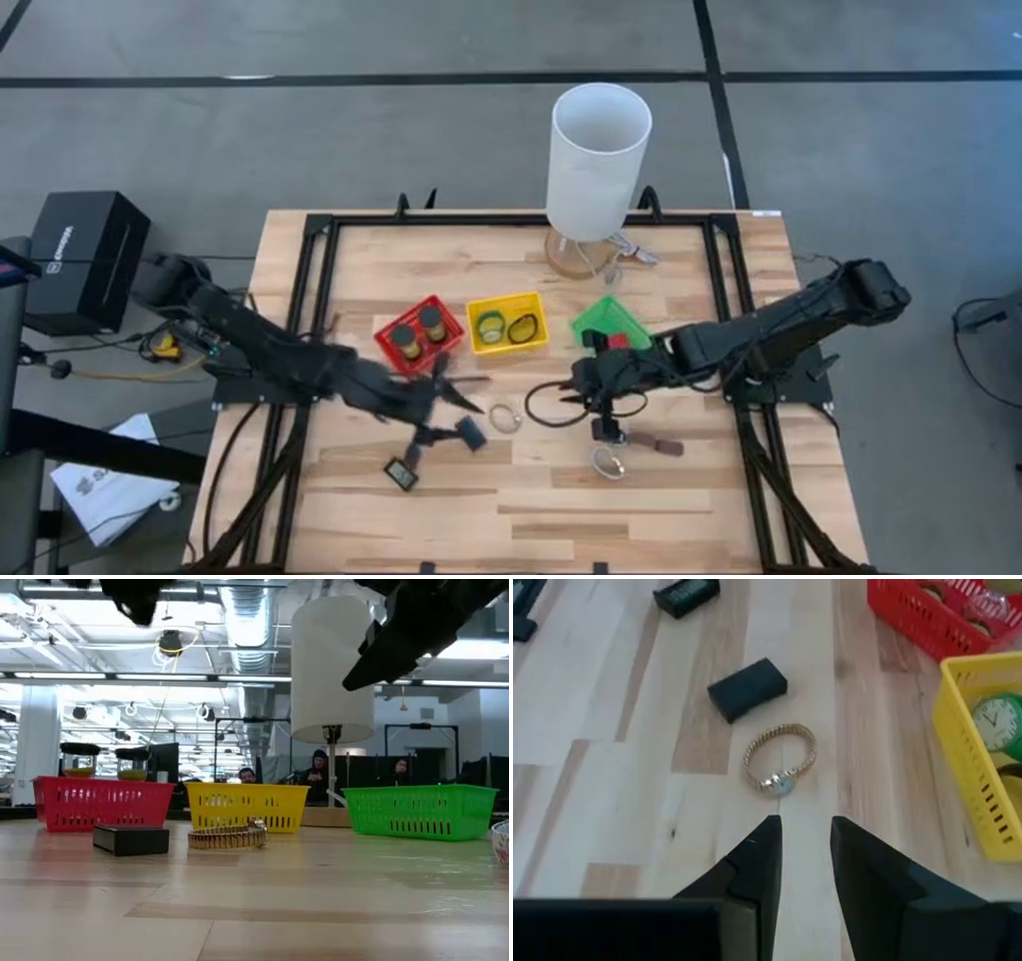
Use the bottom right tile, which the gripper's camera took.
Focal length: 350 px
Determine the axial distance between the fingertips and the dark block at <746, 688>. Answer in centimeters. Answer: About 20.2 centimeters.
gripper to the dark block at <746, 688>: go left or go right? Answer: left
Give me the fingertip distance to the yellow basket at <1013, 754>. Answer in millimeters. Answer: My estimate: 228 millimeters.
